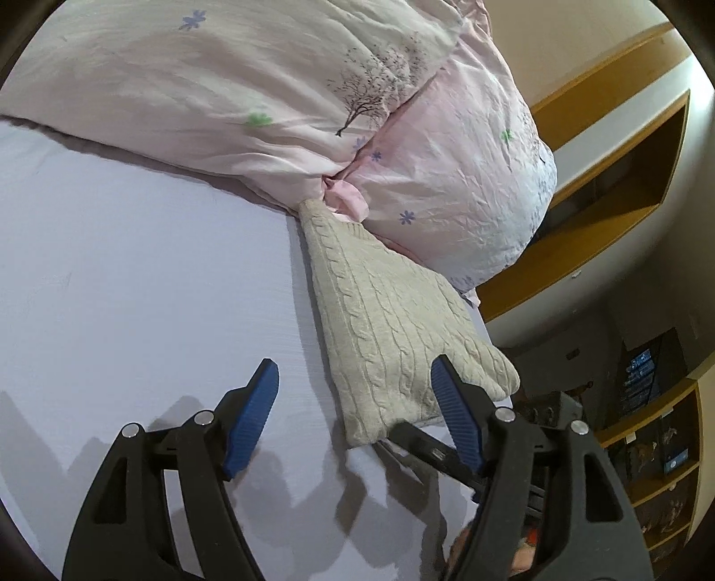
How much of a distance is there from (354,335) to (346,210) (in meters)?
0.189

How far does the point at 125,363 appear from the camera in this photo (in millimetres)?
107

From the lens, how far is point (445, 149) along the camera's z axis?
0.303 m

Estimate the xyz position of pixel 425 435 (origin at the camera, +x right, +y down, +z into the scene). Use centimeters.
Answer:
(4.5, 9.5, 15.7)

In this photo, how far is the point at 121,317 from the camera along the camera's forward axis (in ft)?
0.380

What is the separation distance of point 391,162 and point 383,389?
10.61 inches

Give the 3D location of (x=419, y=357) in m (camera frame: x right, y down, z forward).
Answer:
(0.050, 0.052, 0.206)

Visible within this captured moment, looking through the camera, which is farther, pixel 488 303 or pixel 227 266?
pixel 488 303

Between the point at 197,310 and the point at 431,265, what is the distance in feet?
1.320

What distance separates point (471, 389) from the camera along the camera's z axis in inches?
3.57

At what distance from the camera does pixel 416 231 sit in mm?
385

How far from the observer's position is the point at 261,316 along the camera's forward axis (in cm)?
19.6

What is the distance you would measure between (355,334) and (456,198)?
0.254 m

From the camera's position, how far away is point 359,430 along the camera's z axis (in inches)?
6.54

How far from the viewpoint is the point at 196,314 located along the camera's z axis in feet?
0.516

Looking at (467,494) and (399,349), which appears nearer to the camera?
(399,349)

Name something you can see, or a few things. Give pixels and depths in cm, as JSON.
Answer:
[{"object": "pink floral pillows", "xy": [268, 90], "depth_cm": 17.7}, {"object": "lavender bedsheet", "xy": [134, 268], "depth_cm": 13.4}]

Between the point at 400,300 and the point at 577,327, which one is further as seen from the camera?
the point at 577,327
